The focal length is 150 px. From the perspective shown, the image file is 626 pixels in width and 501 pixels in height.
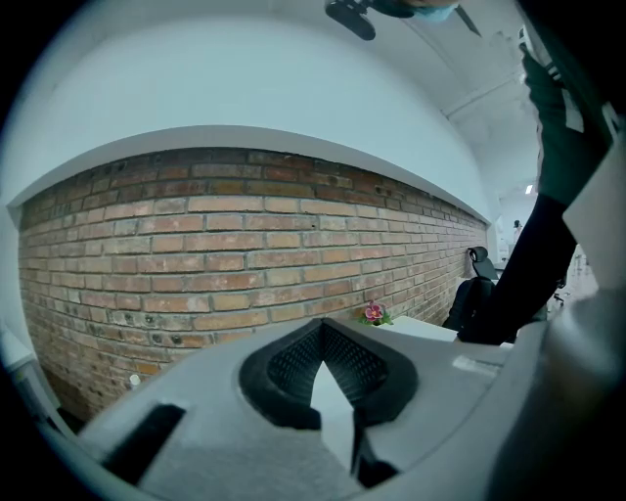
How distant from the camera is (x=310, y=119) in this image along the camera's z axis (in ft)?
1.195

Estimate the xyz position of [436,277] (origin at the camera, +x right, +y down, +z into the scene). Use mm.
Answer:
(804, 191, 814)

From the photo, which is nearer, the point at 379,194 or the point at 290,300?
the point at 290,300

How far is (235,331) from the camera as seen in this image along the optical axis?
38.0 centimetres

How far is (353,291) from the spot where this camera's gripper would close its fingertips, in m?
0.471

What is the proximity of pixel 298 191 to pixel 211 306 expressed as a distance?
46.0 centimetres

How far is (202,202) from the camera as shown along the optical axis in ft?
1.216

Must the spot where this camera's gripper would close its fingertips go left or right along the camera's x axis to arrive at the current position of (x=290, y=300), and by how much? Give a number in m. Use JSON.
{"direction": "left", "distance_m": 0.090}

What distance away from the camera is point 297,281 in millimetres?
468

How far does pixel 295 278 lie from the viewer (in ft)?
1.529

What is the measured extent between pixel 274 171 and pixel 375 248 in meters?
0.493

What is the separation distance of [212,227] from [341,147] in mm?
468

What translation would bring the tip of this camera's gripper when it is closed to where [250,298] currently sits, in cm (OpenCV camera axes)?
(-20.2, 9.7, 29.9)

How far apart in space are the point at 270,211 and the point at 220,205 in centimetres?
15.5

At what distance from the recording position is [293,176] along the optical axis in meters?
0.485

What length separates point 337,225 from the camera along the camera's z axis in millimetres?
540

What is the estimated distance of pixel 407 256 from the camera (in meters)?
0.688

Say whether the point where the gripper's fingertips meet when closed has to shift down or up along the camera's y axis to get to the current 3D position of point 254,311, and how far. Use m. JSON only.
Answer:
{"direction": "down", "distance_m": 0.137}

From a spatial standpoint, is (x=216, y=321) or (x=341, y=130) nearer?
(x=216, y=321)

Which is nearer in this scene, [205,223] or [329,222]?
[205,223]

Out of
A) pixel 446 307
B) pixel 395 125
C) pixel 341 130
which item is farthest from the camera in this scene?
pixel 446 307

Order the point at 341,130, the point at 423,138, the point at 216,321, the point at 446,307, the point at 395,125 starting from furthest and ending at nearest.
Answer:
the point at 446,307
the point at 423,138
the point at 395,125
the point at 341,130
the point at 216,321

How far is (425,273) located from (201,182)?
113.6cm

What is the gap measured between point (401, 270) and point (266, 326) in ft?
2.101

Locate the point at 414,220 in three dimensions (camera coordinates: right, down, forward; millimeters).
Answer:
(553, -159, 735)

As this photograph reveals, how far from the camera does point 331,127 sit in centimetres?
39.1

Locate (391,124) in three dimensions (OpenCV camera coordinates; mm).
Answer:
(360, -590, 532)
